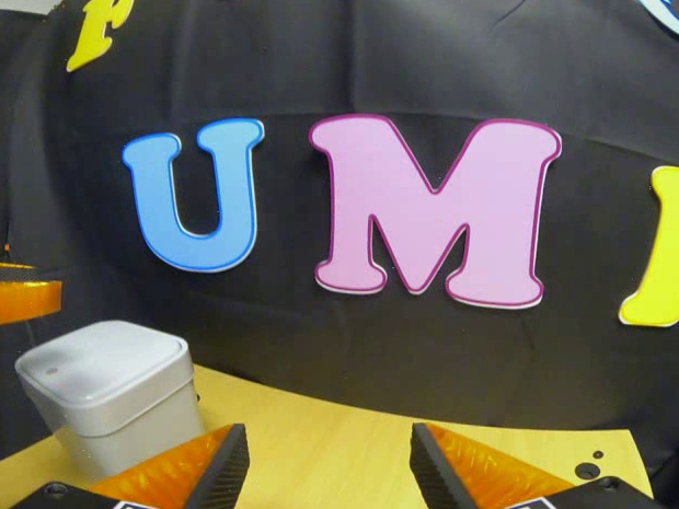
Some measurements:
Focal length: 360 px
Between the surface at (x=39, y=224) and the surface at (x=312, y=119), the one lying at greater depth is the surface at (x=39, y=224).
Measured from the camera, the surface at (x=493, y=303) is four hundred eighty millimetres away.
Out of the surface at (x=400, y=111) and the surface at (x=391, y=406), closest to the camera is the surface at (x=400, y=111).
From where the picture was taken, the surface at (x=554, y=401) is about four hundred ninety-four millimetres away.
The surface at (x=598, y=404) lies at roughly four hundred sixty millimetres from the camera.
